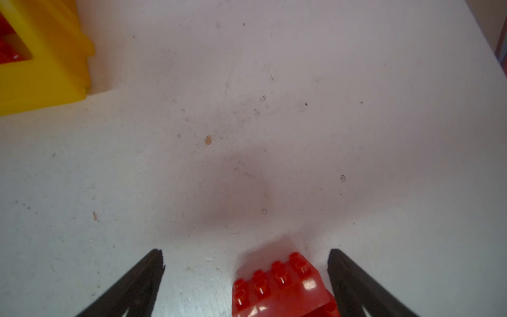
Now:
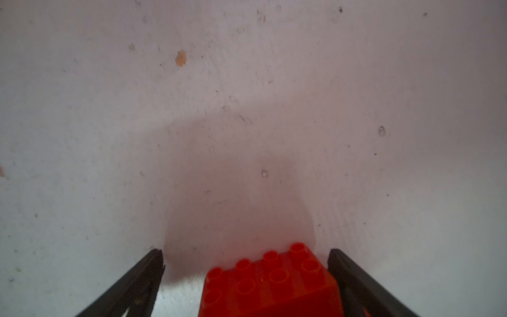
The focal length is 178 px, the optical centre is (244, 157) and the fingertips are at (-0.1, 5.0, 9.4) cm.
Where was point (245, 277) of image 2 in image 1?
[259, 279]
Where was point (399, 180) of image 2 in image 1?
[361, 212]
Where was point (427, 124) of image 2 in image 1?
[375, 172]
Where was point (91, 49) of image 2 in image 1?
[155, 138]
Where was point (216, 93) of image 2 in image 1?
[230, 160]
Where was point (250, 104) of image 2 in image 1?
[252, 165]
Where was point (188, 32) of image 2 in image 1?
[212, 124]
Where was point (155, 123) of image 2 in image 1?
[192, 181]
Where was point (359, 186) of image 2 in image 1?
[332, 218]
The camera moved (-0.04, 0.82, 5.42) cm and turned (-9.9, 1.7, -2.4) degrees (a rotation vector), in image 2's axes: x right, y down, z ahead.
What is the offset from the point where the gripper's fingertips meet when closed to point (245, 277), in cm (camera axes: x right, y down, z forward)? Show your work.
In image 1: (259, 279)
Lens distortion: small, but non-square pixels can throw off triangulation
Estimated depth ≈ 9.3 cm
Right of the camera ≈ 0.1 cm
Down from the camera ≈ 5.9 cm
From the fingertips = (right, down, depth) - fingertips = (0.1, 5.9, 9.3) - (-0.1, 5.0, 9.4) = (0.2, 0.9, -0.1) cm
Would closing now pinch that exact spot? yes
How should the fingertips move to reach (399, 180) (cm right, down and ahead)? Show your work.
In image 1: (361, 212)
Lens distortion: small
With the camera's turn undone = (361, 212) rotated by (9.9, -1.7, 2.4) degrees = (348, 183)
Disparity in x = 348 - 399 = -51 px
Pixels from centre = 348 - 244 = 104 px
Depth = (focal length * move right - pixels from centre * move ahead) / disparity = (178 * (-0.04) - 104 * 5.42) / (-51) = (-7.12 - 563.68) / (-51) = -570.8 / (-51) = 11.2 cm
Right of the camera ≈ 9.9 cm
Down from the camera ≈ 1.4 cm
From the fingertips = (right, down, depth) - fingertips = (9.9, 1.4, 11.2) - (-0.1, 5.0, 9.4) = (10.0, -3.6, 1.8) cm
Would closing now pinch that exact spot? no
